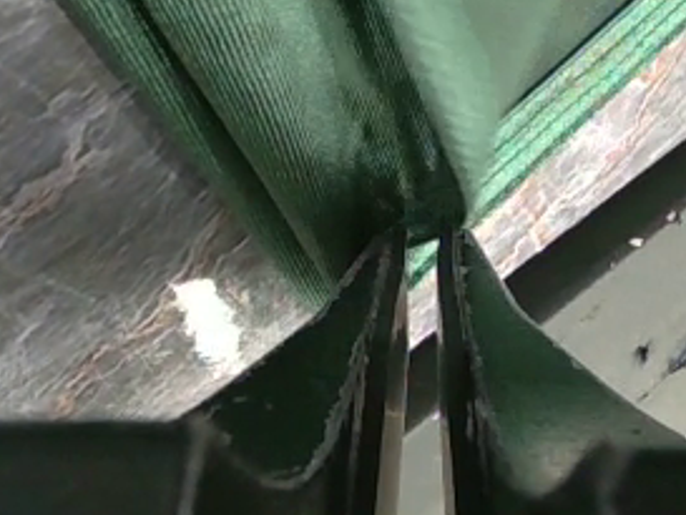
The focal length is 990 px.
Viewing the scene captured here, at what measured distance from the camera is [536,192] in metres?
0.18

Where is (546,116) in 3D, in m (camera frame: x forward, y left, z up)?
(0.164, -0.035, 0.024)

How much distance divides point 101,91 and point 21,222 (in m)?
0.02

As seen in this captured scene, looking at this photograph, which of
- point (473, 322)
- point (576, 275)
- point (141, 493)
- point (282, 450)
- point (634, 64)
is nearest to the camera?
point (141, 493)

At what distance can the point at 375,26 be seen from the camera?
0.436ft

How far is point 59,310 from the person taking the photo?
12.2 centimetres

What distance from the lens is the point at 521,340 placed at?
103 millimetres

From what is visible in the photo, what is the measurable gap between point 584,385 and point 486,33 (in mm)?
72

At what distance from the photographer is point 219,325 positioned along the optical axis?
14.3 centimetres

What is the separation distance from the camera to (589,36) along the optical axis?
0.16 meters

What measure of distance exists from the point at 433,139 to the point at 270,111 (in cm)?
3.3

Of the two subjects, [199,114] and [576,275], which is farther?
[576,275]

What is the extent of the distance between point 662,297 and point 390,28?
0.14m

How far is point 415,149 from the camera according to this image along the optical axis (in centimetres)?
14.9

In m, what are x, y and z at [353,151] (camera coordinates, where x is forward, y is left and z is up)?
(0.141, -0.002, 0.015)

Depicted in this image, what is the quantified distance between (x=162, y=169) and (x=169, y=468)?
0.08 metres

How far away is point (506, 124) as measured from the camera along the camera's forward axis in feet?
0.53

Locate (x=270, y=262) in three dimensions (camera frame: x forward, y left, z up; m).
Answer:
(0.142, 0.010, 0.000)

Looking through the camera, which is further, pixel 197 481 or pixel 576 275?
pixel 576 275

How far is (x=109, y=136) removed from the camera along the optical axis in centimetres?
11.1

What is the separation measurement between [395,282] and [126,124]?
41 mm

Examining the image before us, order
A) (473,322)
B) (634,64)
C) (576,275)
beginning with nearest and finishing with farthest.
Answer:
1. (473,322)
2. (634,64)
3. (576,275)

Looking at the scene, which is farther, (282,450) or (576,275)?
(576,275)
